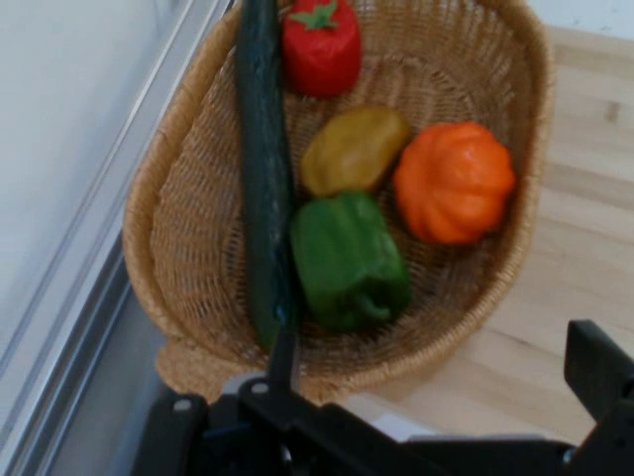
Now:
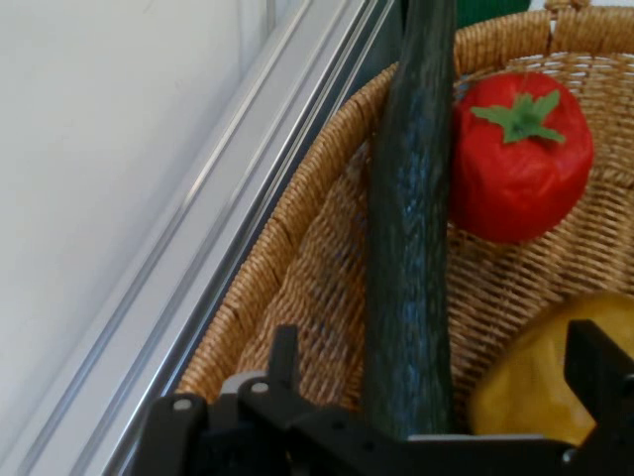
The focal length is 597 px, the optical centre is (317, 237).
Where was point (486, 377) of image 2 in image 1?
[303, 151]
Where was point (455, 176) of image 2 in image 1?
[283, 54]
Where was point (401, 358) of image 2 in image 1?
[257, 147]
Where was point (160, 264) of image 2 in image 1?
[115, 158]
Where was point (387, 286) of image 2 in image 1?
[247, 113]
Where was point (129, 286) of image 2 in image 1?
[95, 174]
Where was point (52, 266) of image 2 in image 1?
[41, 161]
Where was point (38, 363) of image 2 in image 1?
[37, 229]
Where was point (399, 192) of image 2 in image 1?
[250, 62]
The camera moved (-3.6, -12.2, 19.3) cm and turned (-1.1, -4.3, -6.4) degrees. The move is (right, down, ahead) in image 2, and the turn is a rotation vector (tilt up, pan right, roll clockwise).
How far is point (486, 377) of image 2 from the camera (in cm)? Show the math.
Same point in image 1: (303, 151)
Lens distortion: small
Without the rotation = (303, 151) rotated by (1.1, 4.3, 6.4) degrees = (358, 141)
Parallax in y = 141 - 377 = -236 px
Pixels from centre = 141 - 237 = -96 px
Depth = (focal length * move down - pixels from centre * move ahead) / parallax = (597 * (-12.2) - (-96) * 19.3) / (-236) = (-7283.4 - (-1852.8)) / (-236) = -5430.6 / (-236) = 23.0 cm
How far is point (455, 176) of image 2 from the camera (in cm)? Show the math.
Same point in image 1: (283, 54)
Lens distortion: small
Without the rotation = (283, 54) rotated by (1.1, 4.3, 6.4) degrees = (349, 41)
Parallax in y = 41 - 176 = -135 px
Pixels from centre = 41 - 237 = -196 px
Depth = (focal length * move down - pixels from centre * move ahead) / parallax = (597 * (-12.2) - (-196) * 19.3) / (-135) = (-7283.4 - (-3782.8)) / (-135) = -3500.6 / (-135) = 25.9 cm
